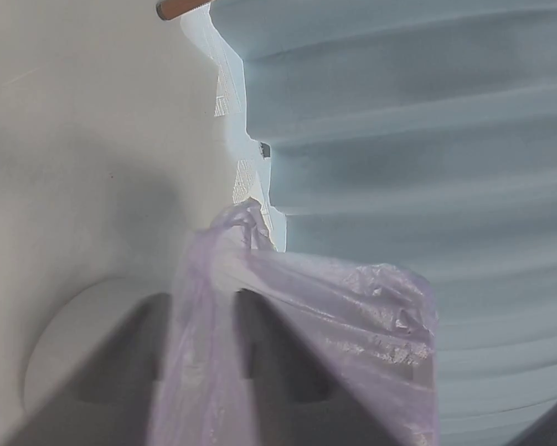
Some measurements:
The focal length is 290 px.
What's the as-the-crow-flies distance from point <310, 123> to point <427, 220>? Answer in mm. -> Around 359 mm.
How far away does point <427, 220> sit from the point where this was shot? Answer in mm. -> Roughly 635 mm.
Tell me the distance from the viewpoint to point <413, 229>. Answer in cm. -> Depth: 64.7 cm.
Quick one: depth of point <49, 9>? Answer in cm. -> Depth: 13.8 cm.
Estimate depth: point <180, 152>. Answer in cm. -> I'd say 34.5 cm.
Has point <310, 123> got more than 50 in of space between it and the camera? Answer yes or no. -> no
